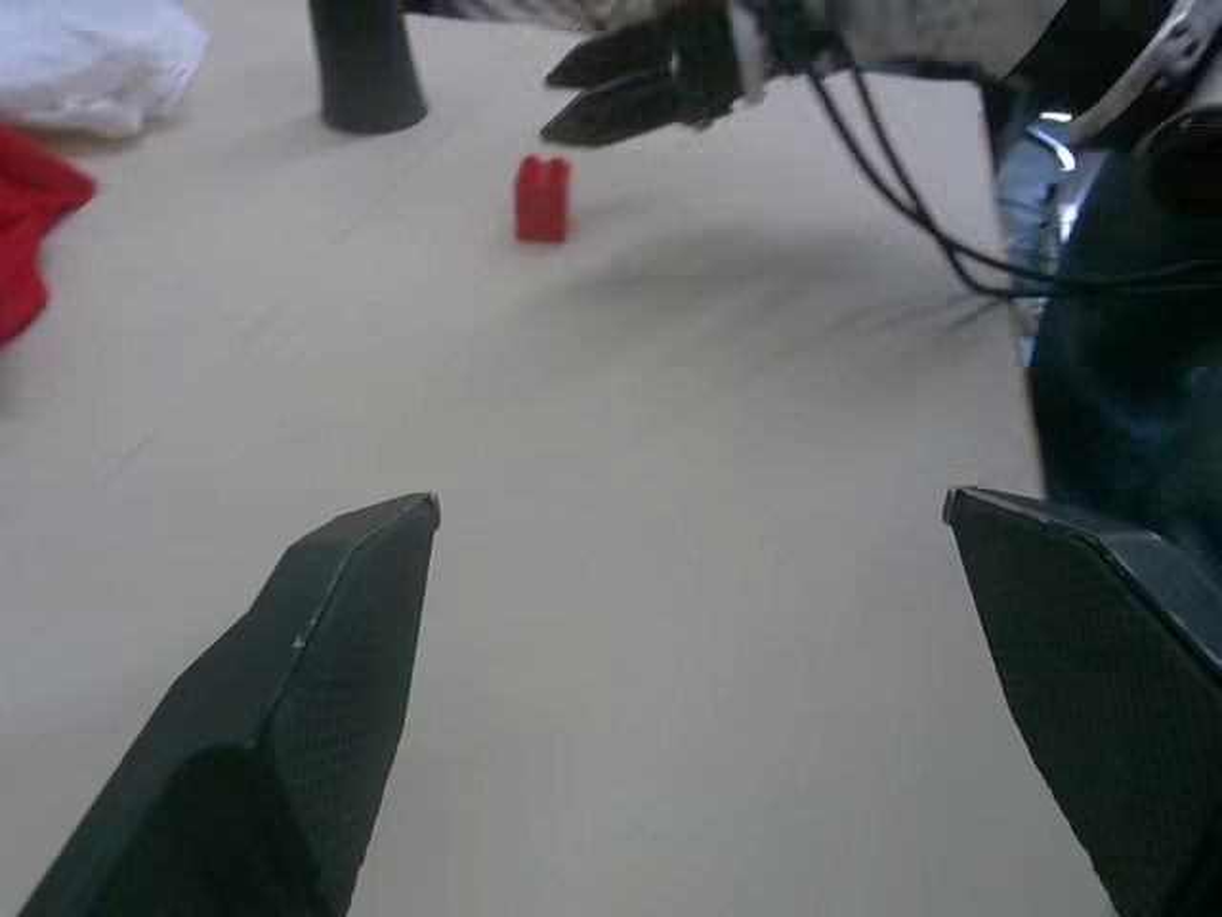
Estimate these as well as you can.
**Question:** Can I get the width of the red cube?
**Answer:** 3.1 cm, roughly.

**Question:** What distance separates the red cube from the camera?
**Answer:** The camera is 41.7 cm from the red cube.

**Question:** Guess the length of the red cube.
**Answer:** Around 4.8 cm long.

